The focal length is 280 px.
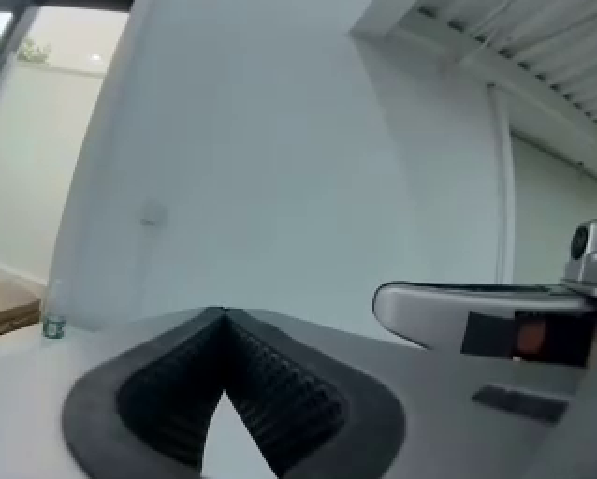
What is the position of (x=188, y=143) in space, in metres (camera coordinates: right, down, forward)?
(-0.449, -0.393, 1.055)

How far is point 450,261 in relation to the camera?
152.3 centimetres

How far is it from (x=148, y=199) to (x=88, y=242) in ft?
1.006

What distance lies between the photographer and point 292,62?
1.207 m

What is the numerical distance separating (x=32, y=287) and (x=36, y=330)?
667mm

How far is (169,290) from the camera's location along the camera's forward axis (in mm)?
1050

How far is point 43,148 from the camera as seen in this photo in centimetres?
108.1

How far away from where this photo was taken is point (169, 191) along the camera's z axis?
1038 mm

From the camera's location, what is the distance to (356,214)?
1.317m

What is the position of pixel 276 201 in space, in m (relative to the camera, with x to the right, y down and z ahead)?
(-0.091, -0.159, 1.188)

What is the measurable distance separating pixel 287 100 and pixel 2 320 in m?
1.449

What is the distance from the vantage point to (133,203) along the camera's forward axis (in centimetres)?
99.0

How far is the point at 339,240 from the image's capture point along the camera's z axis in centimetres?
128.8

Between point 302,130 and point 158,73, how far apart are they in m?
0.712

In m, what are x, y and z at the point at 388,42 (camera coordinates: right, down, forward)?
(0.583, -1.091, 1.406)

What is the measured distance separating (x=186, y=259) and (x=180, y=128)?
1.813 ft

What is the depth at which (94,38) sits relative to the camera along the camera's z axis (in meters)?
1.134

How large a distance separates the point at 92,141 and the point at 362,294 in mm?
1350

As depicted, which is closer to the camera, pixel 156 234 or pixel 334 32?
pixel 156 234

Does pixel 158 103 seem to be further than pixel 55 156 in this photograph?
No
